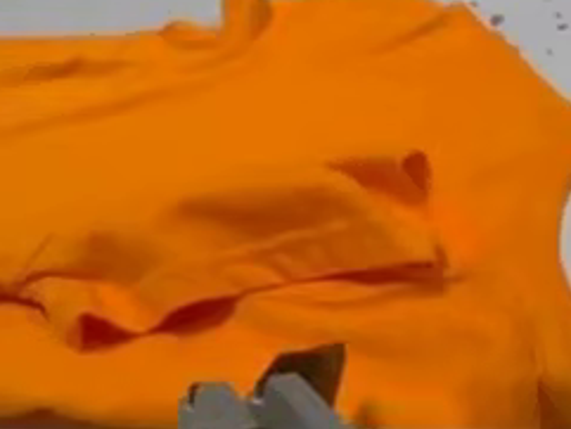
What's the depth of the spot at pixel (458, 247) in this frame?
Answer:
29.1 cm.
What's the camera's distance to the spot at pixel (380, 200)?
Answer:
31.8 cm.
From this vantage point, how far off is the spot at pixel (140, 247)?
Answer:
31.1 cm.
